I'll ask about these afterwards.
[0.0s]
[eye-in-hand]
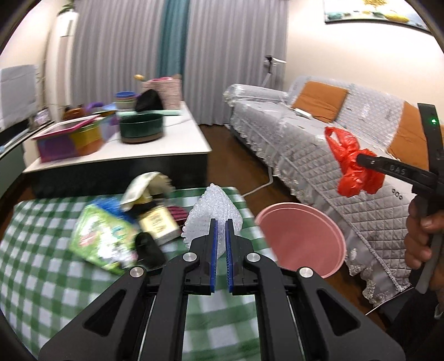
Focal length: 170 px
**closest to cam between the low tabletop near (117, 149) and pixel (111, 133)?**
low tabletop near (117, 149)

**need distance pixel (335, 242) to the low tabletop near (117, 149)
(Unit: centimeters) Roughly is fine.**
62

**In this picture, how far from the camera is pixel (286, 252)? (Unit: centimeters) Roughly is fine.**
52

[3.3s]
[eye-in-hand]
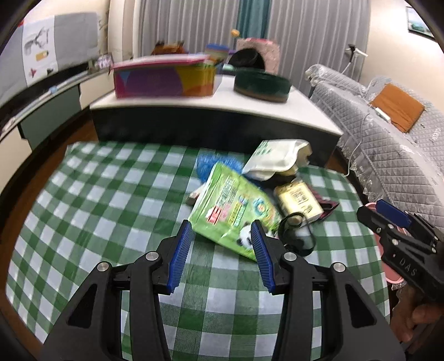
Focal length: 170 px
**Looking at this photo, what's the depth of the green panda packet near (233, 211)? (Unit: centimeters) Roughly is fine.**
21

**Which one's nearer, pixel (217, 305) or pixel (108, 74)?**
pixel (217, 305)

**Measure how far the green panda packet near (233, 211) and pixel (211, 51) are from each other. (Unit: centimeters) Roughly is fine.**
76

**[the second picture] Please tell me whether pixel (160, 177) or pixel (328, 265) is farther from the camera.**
pixel (160, 177)

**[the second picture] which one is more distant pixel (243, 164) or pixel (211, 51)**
pixel (211, 51)

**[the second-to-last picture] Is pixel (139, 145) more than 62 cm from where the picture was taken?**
no

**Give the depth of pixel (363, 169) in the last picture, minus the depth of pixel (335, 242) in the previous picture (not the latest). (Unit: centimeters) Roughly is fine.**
33

